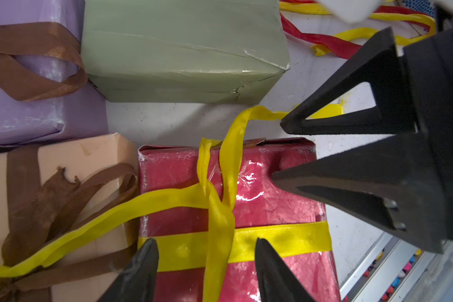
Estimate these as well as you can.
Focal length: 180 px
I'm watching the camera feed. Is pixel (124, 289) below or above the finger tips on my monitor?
In the frame, pixel (124, 289) is below the finger tips.
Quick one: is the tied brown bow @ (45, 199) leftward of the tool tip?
Yes.
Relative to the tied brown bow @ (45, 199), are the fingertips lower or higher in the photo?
In the photo, the fingertips appear lower than the tied brown bow @ (45, 199).
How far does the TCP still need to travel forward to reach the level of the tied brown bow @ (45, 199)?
0.031 meters in the pointing direction.
